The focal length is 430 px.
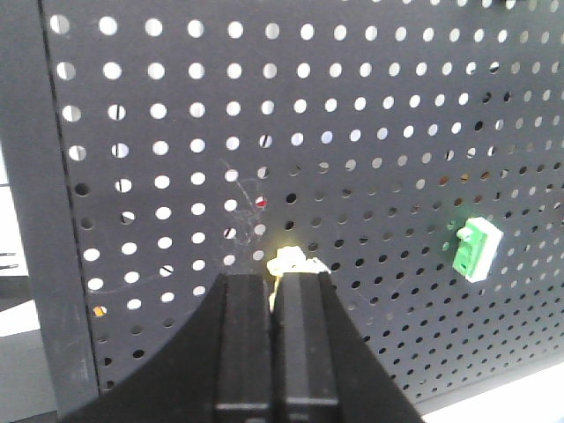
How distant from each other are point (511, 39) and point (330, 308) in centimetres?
19.9

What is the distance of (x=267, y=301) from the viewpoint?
96mm

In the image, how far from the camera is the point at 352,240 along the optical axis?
0.794 ft

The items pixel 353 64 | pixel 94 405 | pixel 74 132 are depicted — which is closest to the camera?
pixel 94 405

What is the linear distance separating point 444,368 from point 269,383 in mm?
315

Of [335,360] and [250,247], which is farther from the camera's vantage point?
[250,247]

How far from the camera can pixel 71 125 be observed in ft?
0.548

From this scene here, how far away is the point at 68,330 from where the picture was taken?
0.203 metres

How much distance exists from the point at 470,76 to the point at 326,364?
19.5cm

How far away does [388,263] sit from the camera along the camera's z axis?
0.261 m

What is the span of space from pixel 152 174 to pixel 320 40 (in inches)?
3.63

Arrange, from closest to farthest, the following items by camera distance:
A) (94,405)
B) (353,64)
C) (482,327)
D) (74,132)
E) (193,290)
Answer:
1. (94,405)
2. (74,132)
3. (353,64)
4. (193,290)
5. (482,327)

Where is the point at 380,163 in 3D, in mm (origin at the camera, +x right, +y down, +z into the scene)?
(55, -15, 227)

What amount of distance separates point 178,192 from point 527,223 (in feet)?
0.785

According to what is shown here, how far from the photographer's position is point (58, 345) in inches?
8.03

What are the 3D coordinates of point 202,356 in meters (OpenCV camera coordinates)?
(-0.012, 0.029, 0.076)

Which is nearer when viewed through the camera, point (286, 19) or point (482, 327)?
point (286, 19)

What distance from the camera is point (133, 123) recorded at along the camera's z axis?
0.174 metres

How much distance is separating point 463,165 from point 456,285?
0.092m

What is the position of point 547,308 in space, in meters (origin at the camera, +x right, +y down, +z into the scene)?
(0.225, 0.096, 0.360)

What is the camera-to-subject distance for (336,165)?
0.217 m

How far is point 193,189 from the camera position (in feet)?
0.641

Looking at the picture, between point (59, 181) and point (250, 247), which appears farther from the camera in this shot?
point (250, 247)
